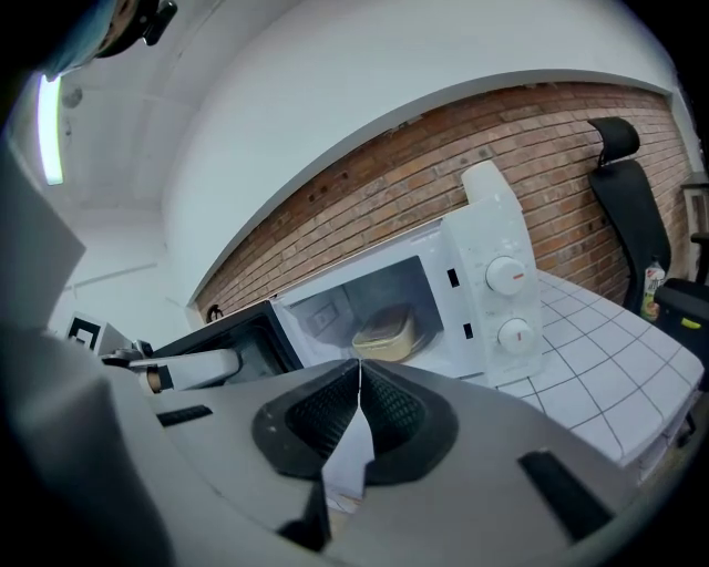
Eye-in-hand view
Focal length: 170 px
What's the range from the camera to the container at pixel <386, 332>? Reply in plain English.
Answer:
The scene depth at the container at pixel <386, 332> is 30.0 cm.
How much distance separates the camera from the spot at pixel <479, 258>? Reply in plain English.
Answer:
Along the camera's viewing axis, the spot at pixel <479, 258> is 15.1 cm out.
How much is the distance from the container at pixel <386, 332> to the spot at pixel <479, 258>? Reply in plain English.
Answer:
The direct distance between the container at pixel <386, 332> and the spot at pixel <479, 258> works out to 20.5 cm.
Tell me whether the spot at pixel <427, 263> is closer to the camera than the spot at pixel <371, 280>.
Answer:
Yes.
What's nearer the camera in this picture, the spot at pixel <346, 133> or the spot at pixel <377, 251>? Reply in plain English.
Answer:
Checking the spot at pixel <346, 133> against the spot at pixel <377, 251>, the one with less depth is the spot at pixel <377, 251>.
